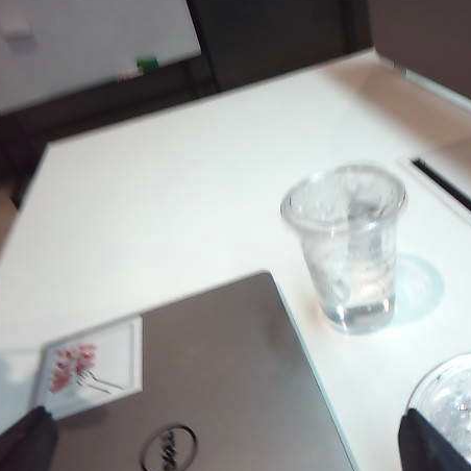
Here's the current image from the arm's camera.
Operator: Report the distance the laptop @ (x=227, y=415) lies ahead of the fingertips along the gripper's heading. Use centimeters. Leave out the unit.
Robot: 16.7
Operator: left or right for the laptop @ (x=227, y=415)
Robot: left
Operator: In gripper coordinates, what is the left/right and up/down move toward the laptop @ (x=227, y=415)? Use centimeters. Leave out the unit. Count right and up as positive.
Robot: [-2.8, -20.8]
